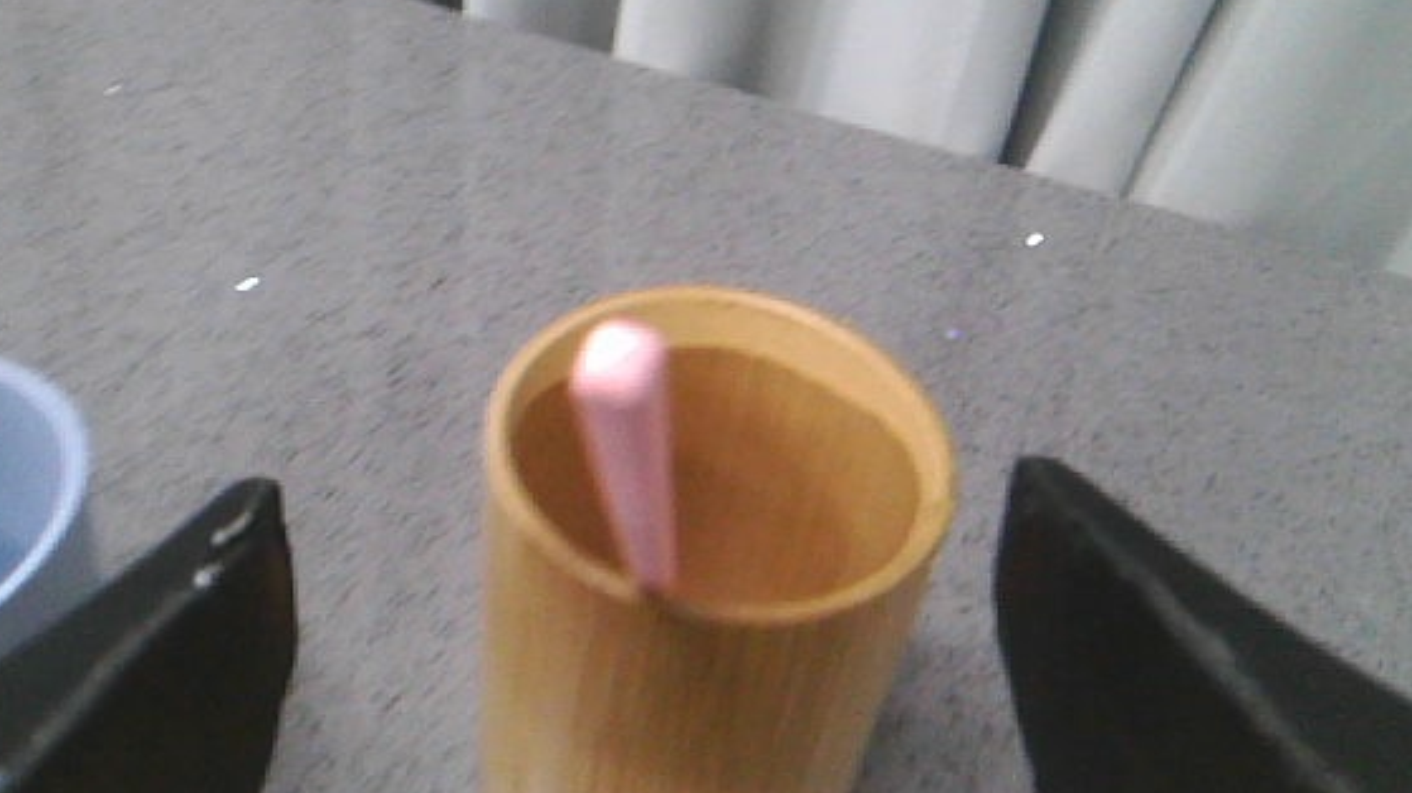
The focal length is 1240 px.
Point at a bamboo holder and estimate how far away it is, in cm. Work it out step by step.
Pixel: (690, 723)
Opposite edges: (487, 568), (924, 576)
Span in the image = √((924 - 487)² + (576 - 568)²) = 437 px
Real span ≈ 7.2 cm
Distance from the camera = focal length · real span / span in the image = 1240 · 7.2 / 437 = 20.4 cm
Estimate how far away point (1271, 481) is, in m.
0.409
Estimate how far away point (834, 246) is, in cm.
48.9
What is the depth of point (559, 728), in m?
0.216
